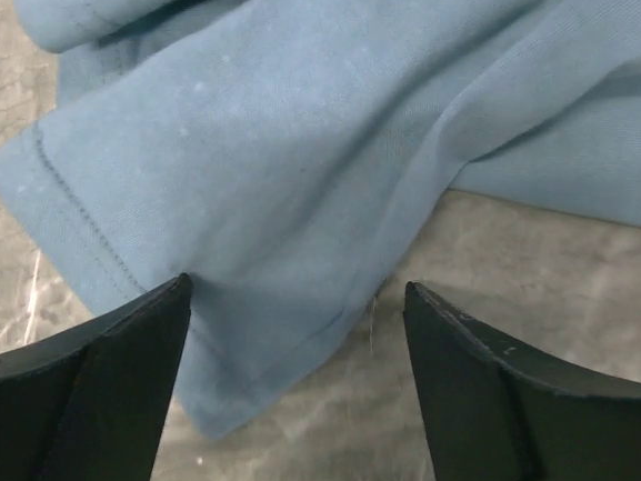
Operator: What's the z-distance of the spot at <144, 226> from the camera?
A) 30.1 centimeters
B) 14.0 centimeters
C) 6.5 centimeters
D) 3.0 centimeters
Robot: B
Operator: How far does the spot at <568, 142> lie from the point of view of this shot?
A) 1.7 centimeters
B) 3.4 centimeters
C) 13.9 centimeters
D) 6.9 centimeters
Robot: C
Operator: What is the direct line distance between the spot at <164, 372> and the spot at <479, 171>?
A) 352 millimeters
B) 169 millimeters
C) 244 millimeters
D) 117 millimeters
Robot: D
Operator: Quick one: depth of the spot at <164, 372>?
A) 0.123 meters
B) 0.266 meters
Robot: A
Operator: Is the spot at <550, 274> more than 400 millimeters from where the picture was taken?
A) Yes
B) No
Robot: B
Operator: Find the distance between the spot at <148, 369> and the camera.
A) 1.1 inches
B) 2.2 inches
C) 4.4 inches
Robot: C
